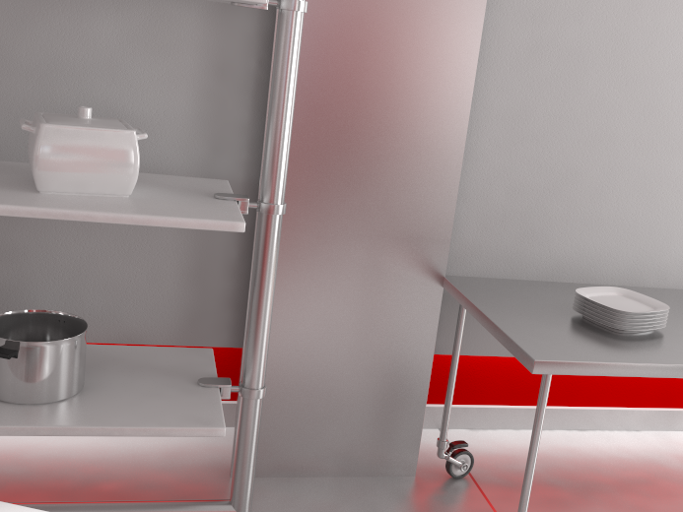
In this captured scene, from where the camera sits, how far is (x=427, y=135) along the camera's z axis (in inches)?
101

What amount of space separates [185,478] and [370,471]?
58 centimetres

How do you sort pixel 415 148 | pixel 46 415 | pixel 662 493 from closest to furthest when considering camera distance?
pixel 46 415
pixel 415 148
pixel 662 493

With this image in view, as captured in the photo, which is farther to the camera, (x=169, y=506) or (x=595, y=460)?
(x=595, y=460)

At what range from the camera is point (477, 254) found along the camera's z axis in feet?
9.10

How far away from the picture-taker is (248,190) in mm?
2575

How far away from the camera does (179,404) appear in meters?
2.23

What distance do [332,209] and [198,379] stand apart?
0.62 m

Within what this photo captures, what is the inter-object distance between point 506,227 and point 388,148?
1.64ft

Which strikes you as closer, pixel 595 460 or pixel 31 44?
pixel 31 44

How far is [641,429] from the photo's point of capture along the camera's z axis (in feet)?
11.2

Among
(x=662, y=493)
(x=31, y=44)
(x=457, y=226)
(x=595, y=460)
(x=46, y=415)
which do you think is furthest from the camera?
(x=595, y=460)

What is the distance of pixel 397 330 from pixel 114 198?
101 cm

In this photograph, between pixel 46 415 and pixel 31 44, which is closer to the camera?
pixel 46 415

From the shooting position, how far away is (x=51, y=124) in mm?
2005

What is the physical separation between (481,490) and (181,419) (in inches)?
44.5

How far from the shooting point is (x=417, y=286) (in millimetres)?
2683

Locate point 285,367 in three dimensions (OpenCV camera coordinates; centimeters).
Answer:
(-17, 34, 267)

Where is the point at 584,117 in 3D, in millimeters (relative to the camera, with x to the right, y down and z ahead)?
(771, -439, 2722)

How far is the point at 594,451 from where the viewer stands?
126 inches

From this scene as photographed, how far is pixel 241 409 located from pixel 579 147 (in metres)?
1.33

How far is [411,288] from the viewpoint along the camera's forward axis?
2.68 metres

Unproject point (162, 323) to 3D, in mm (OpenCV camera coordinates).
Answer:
(-530, 200, 2629)
